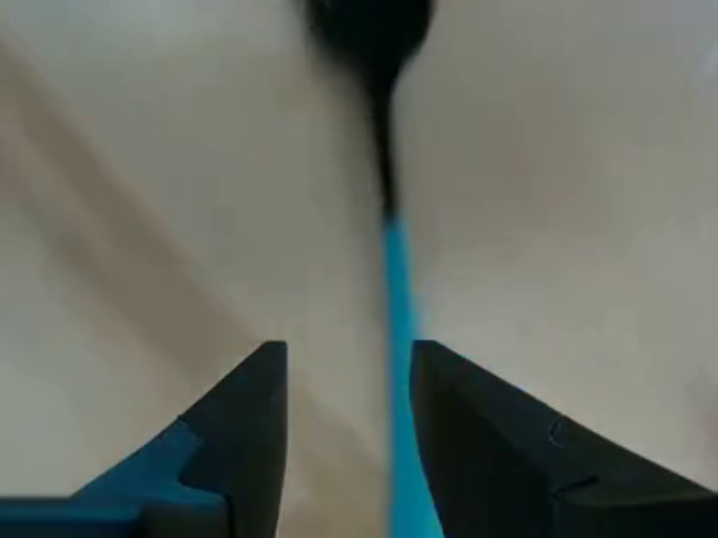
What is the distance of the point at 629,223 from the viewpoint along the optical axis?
11.5 cm

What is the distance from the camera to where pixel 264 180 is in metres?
0.112

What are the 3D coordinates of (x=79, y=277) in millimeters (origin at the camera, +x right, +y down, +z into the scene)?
(-58, 2, 121)

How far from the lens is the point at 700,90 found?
0.105 m

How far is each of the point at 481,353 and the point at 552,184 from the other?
38 mm

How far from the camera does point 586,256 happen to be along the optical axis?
0.388ft

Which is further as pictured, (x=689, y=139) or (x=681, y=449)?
(x=681, y=449)

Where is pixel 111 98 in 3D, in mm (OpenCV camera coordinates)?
(-44, -31, 105)

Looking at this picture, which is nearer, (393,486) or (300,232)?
(300,232)

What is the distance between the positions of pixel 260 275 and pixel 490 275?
0.045 metres

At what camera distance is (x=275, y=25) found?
0.100 metres

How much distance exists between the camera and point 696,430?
13.6cm

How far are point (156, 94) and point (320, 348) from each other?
60 mm

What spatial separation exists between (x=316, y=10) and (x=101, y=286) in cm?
6.9

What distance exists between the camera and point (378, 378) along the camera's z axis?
5.17 inches

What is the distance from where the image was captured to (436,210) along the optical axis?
11.5cm

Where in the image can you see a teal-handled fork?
[391,234]

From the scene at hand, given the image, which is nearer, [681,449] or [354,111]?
[354,111]
